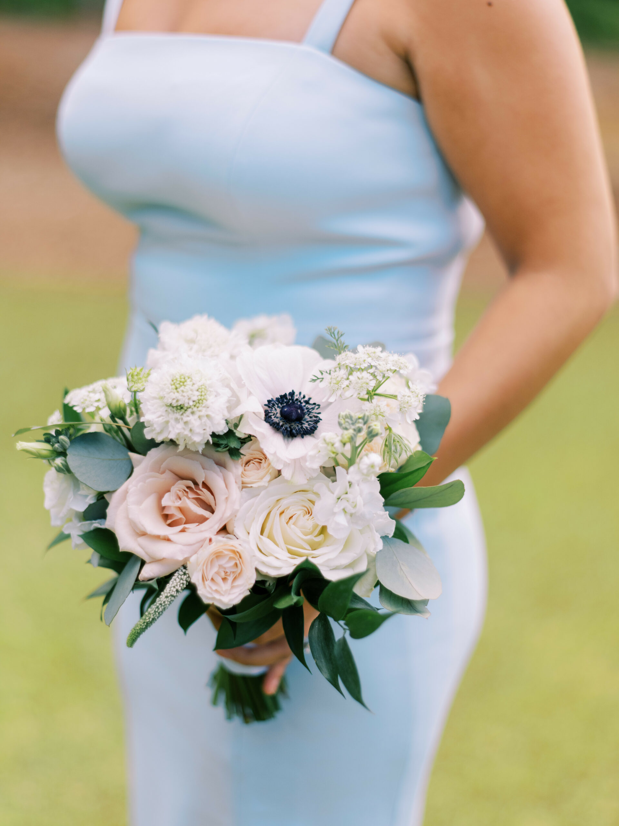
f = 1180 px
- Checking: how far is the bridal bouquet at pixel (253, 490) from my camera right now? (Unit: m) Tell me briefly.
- Approximately 0.722 m.
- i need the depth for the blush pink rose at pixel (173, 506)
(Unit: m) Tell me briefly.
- Looks like 0.714 m.
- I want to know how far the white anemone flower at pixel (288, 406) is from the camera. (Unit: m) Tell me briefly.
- The depth is 0.718 m.
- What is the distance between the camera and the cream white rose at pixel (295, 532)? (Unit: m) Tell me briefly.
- Looks like 0.703 m.
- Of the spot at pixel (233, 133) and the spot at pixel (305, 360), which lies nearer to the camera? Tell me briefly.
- That would be the spot at pixel (305, 360).
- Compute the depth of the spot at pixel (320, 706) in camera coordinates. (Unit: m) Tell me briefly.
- The camera is 0.929 m from the spot at pixel (320, 706).
